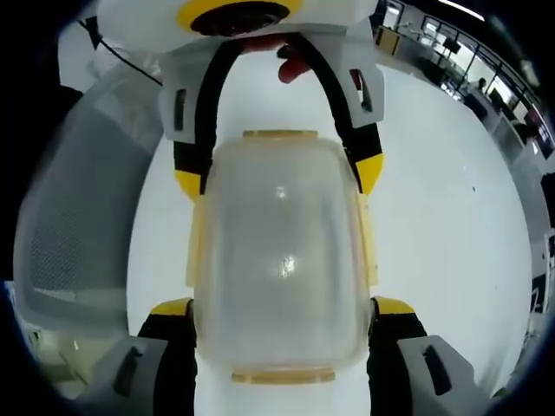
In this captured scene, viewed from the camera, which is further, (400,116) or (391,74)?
(391,74)

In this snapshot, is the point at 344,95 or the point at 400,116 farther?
the point at 400,116

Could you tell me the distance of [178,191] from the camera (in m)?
0.210

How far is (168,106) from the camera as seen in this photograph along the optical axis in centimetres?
7.3

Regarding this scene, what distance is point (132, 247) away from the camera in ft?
0.597

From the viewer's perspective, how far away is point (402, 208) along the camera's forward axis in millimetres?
197

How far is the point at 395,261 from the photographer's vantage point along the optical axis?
0.173 metres

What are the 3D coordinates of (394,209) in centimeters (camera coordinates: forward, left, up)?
(19.7, -14.0, 0.6)

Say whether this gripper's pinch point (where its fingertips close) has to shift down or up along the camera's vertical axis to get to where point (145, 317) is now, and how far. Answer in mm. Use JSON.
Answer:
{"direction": "down", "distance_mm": 70}

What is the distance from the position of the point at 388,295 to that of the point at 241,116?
1.035 ft

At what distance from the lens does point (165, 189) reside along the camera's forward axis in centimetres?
21.1

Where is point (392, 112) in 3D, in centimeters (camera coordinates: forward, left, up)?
(27.7, -22.4, 20.4)

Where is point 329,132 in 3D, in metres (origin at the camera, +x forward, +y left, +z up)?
(0.242, -0.070, 0.119)

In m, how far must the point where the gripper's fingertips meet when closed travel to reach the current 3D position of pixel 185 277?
0.123

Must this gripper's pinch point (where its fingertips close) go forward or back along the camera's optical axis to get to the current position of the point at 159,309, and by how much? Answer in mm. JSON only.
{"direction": "back", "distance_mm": 54}

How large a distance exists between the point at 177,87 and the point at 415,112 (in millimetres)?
461

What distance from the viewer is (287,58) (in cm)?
36.1

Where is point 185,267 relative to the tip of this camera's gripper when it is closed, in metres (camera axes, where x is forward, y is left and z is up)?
(0.047, 0.115, -0.003)

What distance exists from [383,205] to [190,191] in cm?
20.6

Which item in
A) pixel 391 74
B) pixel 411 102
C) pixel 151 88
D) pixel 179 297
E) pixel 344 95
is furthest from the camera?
pixel 391 74

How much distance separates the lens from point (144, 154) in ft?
0.779

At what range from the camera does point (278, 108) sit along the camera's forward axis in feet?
0.865

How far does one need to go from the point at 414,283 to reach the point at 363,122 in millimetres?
190

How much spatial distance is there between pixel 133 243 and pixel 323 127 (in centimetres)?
31.2

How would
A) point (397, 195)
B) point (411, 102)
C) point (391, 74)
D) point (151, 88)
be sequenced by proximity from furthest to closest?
point (391, 74) > point (411, 102) > point (151, 88) > point (397, 195)

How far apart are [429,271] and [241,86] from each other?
1.454 feet

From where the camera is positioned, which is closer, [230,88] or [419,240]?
[419,240]
